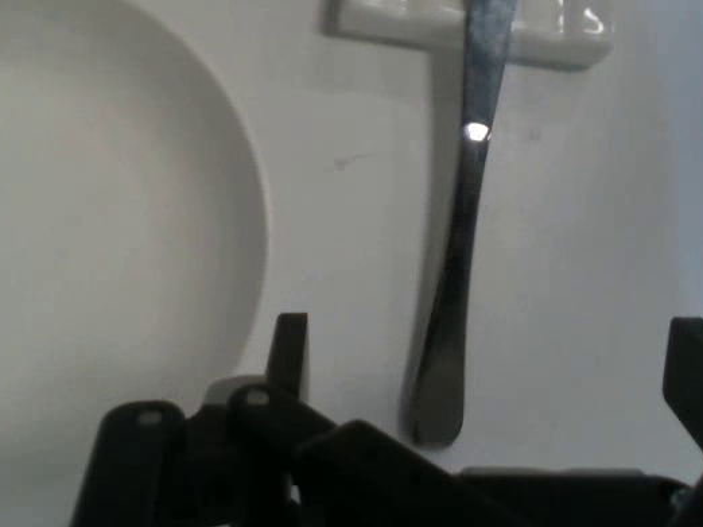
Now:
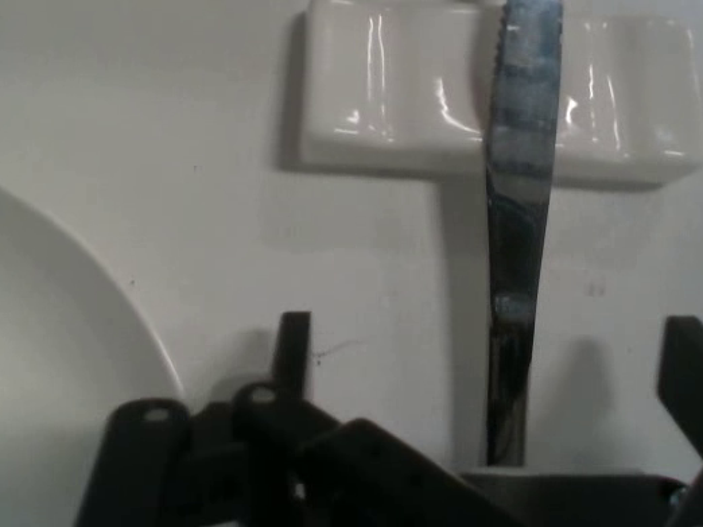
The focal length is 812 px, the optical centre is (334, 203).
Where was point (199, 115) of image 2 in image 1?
out of view
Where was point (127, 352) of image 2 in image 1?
[219, 135]
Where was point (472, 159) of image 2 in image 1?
[456, 37]
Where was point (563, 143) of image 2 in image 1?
[518, 24]
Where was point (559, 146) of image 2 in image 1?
[515, 27]
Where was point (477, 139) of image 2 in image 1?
[461, 20]
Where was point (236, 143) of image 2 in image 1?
[294, 13]
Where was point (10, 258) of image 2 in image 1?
[145, 68]
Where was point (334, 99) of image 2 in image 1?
out of view
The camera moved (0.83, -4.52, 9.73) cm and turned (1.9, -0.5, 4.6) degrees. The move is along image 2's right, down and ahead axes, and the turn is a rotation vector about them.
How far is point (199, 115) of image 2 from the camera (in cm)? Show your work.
In image 1: out of view, so can't triangulate
Depth: about 21.6 cm
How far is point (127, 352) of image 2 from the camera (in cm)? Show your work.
In image 1: (219, 135)
Lens distortion: small
Corrected for the turn = (219, 135) rotated by (-1.9, 0.5, -4.6) degrees = (222, 171)
Parallax in y = 171 - 352 = -181 px
Pixels from centre = 171 - 203 = -32 px
Depth = (focal length * move down - pixels from centre * move ahead) / parallax = (812 * (-4.52) - (-32) * 9.73) / (-181) = (-3670.24 - (-311.36)) / (-181) = -3358.88 / (-181) = 18.6 cm
